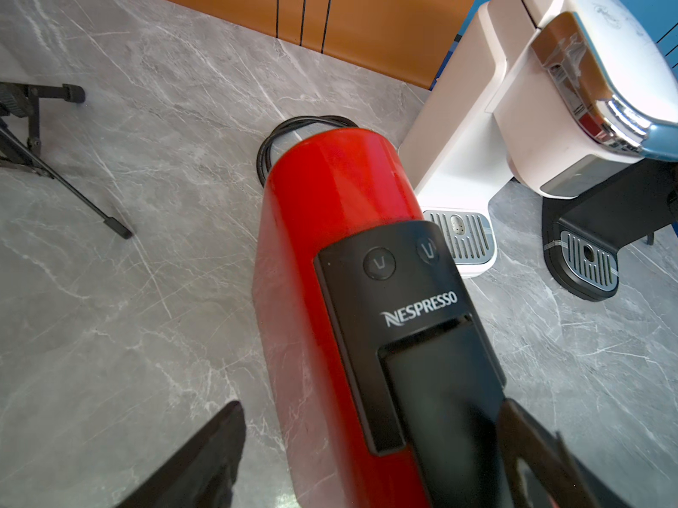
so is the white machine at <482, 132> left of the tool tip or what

No.

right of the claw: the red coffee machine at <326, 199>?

No.

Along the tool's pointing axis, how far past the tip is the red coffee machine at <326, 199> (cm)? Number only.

6.3

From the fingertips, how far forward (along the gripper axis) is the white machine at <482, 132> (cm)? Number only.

23.7

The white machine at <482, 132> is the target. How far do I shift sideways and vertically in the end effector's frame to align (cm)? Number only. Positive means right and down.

10.7, -5.9

